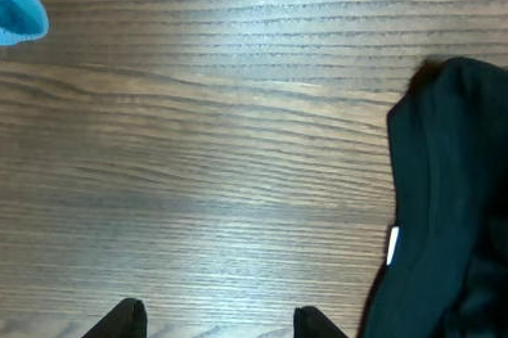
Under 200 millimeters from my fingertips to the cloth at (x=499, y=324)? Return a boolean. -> False
